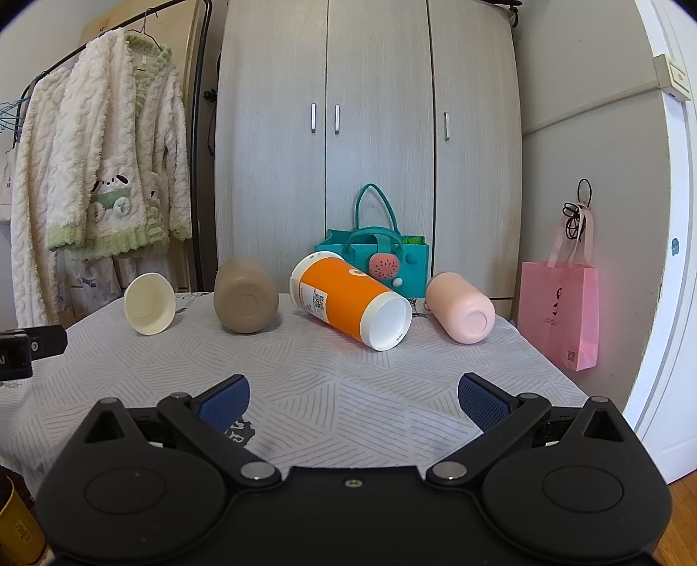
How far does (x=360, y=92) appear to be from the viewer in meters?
0.849

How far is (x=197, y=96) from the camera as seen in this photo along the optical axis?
66.1cm

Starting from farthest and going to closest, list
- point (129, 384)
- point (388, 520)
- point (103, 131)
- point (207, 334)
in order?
point (103, 131), point (207, 334), point (129, 384), point (388, 520)

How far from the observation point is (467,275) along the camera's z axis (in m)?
1.063

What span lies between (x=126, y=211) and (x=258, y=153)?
433mm

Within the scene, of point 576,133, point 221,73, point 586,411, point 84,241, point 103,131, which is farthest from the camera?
point 221,73

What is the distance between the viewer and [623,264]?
558 millimetres

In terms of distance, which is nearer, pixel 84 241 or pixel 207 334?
pixel 207 334

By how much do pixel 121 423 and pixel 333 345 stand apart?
265 mm

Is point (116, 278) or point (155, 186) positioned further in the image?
point (116, 278)

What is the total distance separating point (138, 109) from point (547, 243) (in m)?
1.271

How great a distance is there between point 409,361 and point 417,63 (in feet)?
3.286

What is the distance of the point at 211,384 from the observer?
0.247m

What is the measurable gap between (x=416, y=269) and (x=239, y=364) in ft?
2.040

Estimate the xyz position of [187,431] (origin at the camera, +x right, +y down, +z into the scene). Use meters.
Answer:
(-0.041, 0.032, 0.069)

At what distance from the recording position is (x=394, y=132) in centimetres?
89.8

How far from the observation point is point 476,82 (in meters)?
0.859

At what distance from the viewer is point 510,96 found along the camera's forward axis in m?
0.882

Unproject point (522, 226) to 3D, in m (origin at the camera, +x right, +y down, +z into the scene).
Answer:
(0.626, -0.285, 1.054)

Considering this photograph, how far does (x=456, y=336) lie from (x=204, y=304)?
1.128 feet

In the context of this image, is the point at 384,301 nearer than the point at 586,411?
No

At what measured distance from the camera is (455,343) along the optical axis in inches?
13.40

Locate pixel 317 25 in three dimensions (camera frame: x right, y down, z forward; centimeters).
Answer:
(-11.0, -89.8, 75.5)
